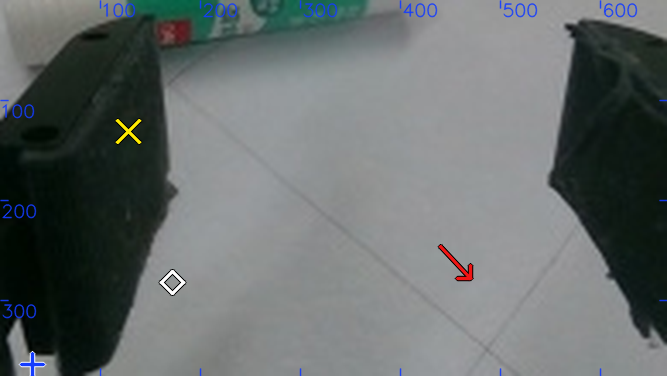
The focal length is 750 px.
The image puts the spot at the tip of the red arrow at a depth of 0.159 m.
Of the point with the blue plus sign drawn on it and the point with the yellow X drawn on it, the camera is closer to the point with the yellow X drawn on it.
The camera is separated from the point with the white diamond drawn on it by 0.150 m.
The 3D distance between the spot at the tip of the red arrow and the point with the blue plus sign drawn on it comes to 0.088 m.
